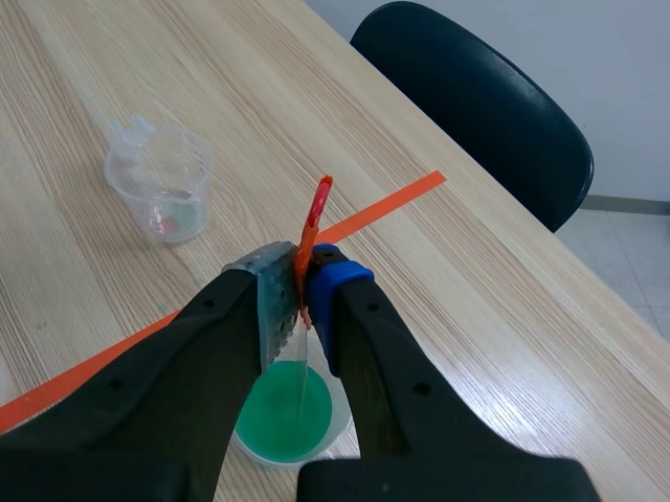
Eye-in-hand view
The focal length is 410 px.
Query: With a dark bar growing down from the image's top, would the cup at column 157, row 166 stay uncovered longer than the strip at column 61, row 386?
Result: no
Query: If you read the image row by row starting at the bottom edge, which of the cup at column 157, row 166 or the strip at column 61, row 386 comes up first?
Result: the strip
